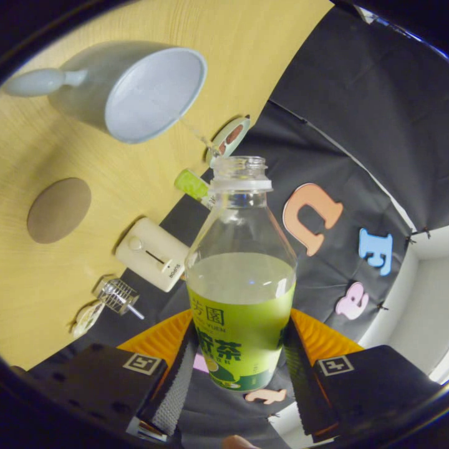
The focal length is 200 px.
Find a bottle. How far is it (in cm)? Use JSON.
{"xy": [240, 259], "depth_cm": 8.9}
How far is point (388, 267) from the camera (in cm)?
107.1
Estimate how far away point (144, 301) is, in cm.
64.8
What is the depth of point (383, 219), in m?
1.05
